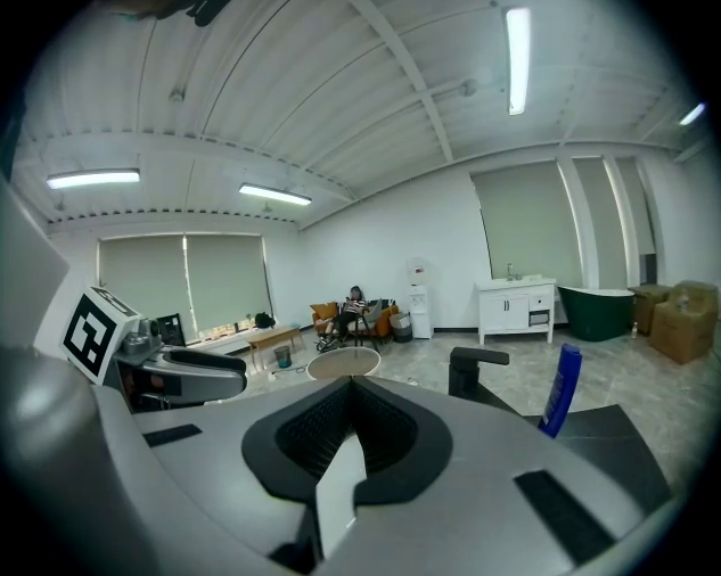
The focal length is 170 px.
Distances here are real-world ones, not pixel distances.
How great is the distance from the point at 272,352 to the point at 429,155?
13.844ft

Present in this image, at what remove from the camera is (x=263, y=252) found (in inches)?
140.39

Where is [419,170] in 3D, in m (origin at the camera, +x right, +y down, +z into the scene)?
(0.954, -1.890, 2.391)

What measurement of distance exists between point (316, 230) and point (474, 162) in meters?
3.48

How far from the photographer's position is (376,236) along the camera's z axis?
315.9cm

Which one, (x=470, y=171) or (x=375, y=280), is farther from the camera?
(x=375, y=280)

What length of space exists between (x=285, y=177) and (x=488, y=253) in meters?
3.08

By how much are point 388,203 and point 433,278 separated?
155.7cm

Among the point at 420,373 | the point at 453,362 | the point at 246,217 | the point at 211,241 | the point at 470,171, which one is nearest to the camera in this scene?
the point at 453,362

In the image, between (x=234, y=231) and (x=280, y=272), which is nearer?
(x=234, y=231)

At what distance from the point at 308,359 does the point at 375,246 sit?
2.29 meters

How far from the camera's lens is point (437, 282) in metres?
2.65

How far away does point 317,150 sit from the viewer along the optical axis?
6.118 ft

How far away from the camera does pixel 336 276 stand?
378.9 centimetres

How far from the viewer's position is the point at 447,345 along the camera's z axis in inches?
85.96

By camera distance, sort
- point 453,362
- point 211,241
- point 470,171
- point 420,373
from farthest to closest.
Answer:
1. point 211,241
2. point 470,171
3. point 420,373
4. point 453,362

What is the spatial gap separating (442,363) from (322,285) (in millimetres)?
3066

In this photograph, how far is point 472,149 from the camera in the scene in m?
1.89

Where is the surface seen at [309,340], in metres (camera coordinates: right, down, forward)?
(-1.022, 1.058, 3.261)

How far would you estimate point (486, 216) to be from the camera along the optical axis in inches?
86.36

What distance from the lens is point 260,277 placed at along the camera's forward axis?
350.8cm

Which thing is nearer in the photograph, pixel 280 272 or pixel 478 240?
pixel 478 240

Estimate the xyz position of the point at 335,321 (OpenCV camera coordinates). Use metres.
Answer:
(-0.444, 0.597, 2.989)
